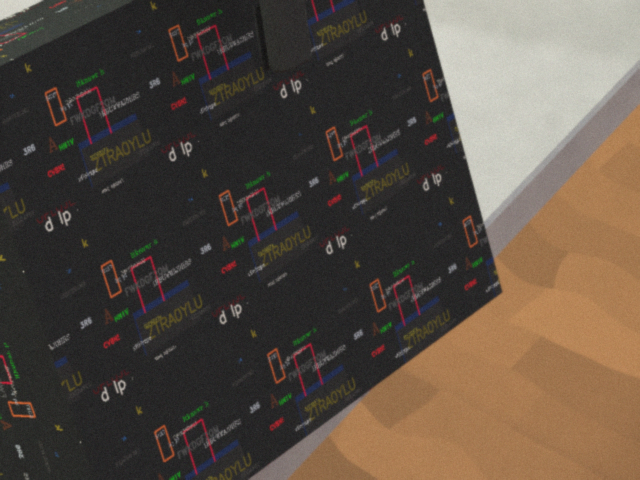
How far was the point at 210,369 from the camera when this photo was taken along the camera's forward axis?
2.597ft

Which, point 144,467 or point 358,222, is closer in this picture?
point 144,467

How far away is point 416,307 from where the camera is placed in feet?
2.863

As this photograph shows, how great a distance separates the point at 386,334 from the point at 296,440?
60 mm

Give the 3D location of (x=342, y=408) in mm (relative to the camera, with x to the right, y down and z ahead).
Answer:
(8, 60, 841)

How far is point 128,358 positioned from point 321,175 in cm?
11.2

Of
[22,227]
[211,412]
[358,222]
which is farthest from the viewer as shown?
[358,222]

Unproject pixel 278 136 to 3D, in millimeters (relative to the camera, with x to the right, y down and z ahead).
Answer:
(-14, -36, 818)

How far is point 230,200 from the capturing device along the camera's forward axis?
2.623ft

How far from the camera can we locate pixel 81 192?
74.9 cm

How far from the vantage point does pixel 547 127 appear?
1035 millimetres

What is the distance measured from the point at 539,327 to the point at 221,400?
1041 mm

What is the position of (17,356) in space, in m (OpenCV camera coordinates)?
(-0.096, 0.037, 0.752)

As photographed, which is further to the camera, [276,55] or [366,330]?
[366,330]

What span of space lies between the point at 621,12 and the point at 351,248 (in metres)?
0.295

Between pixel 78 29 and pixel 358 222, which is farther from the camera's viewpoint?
pixel 358 222

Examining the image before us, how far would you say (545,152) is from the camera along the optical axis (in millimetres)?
1024

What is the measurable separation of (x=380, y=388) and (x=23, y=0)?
739mm

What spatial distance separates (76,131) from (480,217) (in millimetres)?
208

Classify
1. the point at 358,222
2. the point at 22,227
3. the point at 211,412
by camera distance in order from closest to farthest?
the point at 22,227 → the point at 211,412 → the point at 358,222

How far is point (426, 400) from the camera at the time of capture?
1764 millimetres

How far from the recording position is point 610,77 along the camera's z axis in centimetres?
105.8

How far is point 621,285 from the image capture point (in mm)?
1848
